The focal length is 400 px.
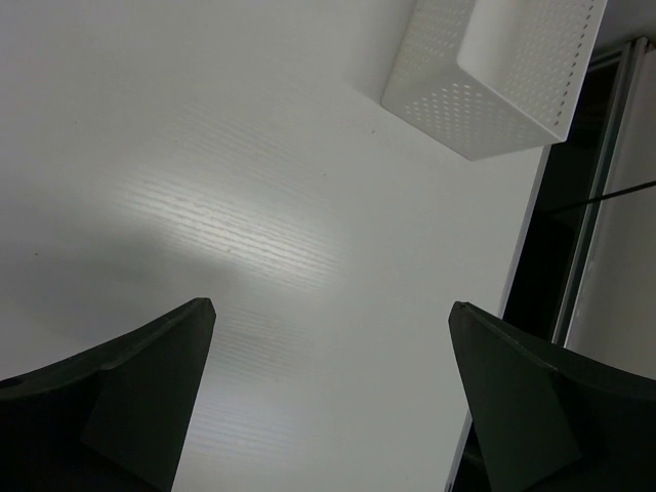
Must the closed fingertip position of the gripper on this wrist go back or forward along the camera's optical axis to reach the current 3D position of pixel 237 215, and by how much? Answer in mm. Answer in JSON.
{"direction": "forward", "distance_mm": 162}

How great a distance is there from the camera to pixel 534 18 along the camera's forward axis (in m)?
0.416

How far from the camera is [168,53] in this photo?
285mm

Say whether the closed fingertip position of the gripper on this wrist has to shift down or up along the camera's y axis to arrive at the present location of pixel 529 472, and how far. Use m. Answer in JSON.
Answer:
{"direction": "down", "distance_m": 0.027}

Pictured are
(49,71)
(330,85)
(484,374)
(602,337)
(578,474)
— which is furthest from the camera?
(602,337)

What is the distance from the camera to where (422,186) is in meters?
0.382

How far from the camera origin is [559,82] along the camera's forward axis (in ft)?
1.163

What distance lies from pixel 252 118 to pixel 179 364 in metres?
0.239

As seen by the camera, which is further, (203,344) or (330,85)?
(330,85)

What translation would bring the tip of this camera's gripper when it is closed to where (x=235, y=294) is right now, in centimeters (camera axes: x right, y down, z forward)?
(-7.5, 1.2, 16.5)

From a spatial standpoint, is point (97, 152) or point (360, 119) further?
point (360, 119)

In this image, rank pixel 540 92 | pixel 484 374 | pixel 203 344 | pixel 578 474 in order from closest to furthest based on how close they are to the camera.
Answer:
pixel 578 474 → pixel 484 374 → pixel 203 344 → pixel 540 92

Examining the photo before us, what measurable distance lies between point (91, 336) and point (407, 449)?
11.69 inches

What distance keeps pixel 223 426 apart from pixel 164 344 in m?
0.243

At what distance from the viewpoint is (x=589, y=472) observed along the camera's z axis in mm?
68

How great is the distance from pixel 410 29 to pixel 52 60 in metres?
0.278

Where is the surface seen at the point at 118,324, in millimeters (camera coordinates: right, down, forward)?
(-153, 52, 281)

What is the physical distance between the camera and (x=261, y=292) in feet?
1.059

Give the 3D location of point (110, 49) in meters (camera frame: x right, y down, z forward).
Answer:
(-0.153, -0.136, 0.270)

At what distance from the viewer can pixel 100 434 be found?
7.8 centimetres

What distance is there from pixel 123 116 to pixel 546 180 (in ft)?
1.778

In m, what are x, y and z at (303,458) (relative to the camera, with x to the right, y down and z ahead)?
(-0.027, 0.179, 0.346)

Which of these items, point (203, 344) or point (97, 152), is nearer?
point (203, 344)

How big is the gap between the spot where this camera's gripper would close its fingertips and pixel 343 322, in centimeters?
21.0

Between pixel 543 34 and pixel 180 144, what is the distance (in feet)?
1.200

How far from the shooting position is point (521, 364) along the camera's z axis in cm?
9.1

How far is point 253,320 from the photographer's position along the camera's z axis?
0.321m
